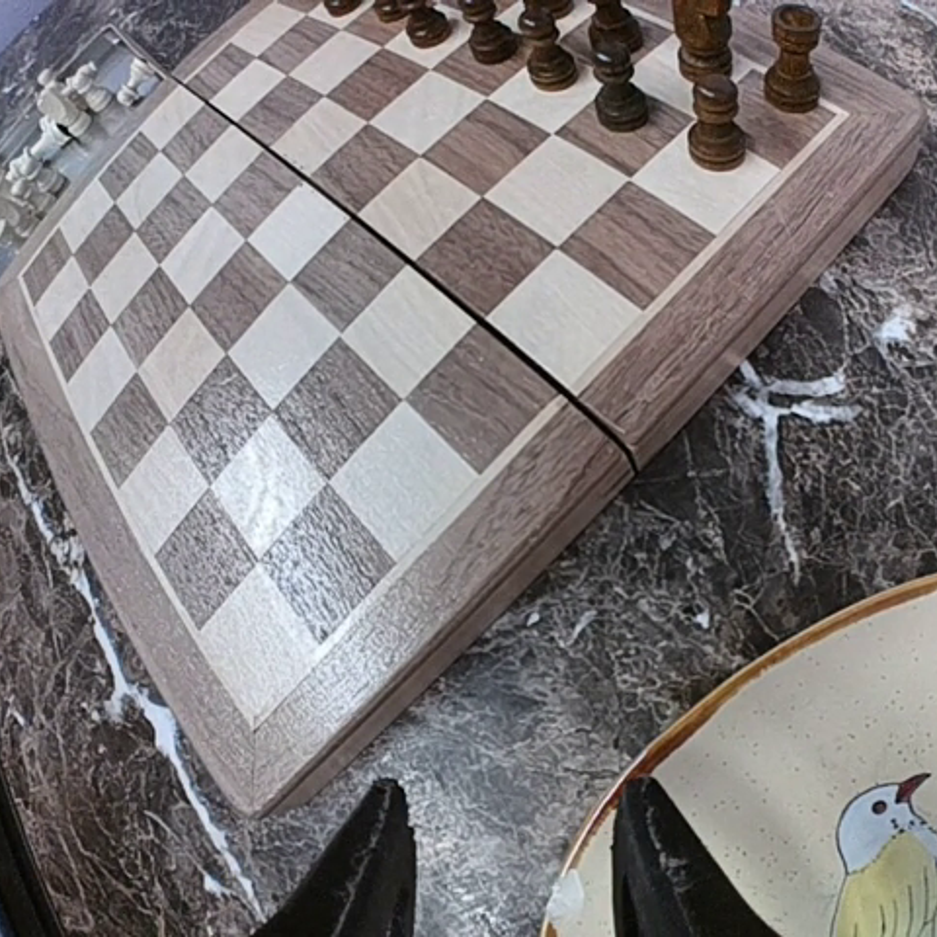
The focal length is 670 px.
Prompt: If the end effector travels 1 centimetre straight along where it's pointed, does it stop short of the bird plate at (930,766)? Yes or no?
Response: yes

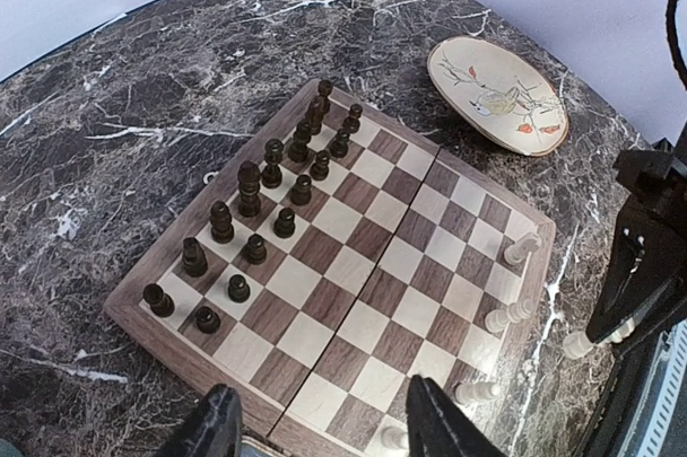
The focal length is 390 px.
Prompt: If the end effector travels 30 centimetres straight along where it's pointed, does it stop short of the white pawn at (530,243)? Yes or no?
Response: no

